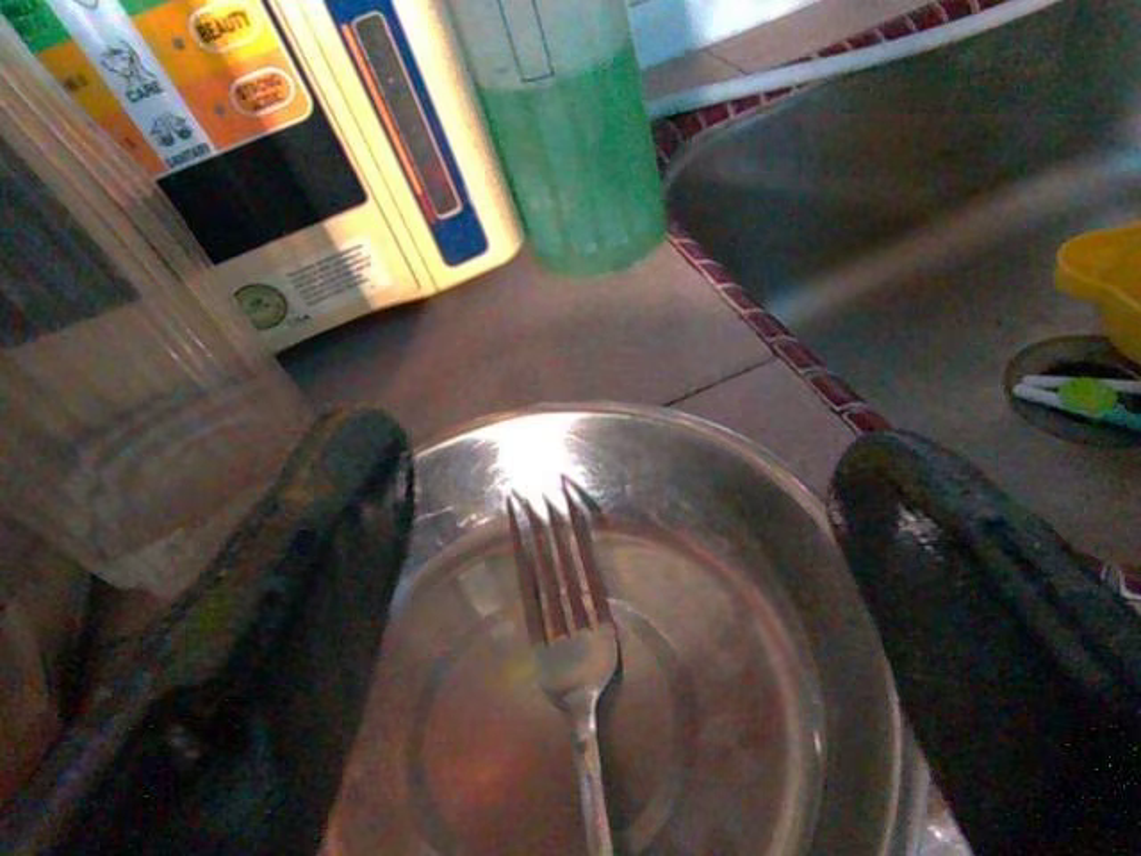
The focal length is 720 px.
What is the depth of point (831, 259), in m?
0.460
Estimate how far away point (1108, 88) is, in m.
0.451
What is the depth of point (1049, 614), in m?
0.063
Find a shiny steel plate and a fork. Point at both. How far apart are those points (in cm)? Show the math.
Shiny steel plate: at (755, 739), depth ≈ 17.0 cm
Fork: at (573, 633), depth ≈ 20.3 cm
Gap across the image ≈ 4.6 cm
Depth gap = 20.3 - 17.0 = 3.3 cm
Straight-line distance = √(gap across the image² + depth gap²) = √(4.6² + 3.3²) = 5.7 cm
